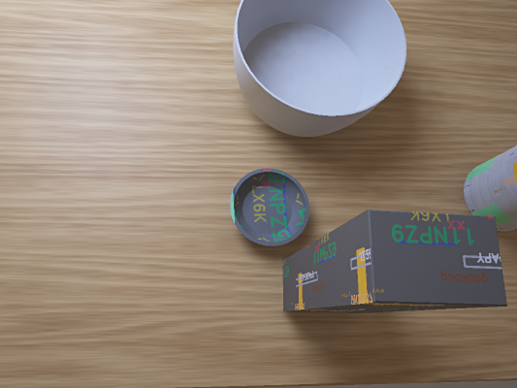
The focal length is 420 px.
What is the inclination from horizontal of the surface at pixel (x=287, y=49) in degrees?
0°
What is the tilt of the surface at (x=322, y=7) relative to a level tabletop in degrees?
77°
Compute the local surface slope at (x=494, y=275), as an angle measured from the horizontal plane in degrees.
0°
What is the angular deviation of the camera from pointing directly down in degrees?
20°
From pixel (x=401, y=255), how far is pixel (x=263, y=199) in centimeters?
20.7 centimetres
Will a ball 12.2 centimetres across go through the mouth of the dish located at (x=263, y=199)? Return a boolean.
false
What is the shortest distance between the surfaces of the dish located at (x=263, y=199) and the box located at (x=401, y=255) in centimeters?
1.3 centimetres
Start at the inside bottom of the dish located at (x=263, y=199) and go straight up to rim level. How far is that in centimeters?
1.3 centimetres
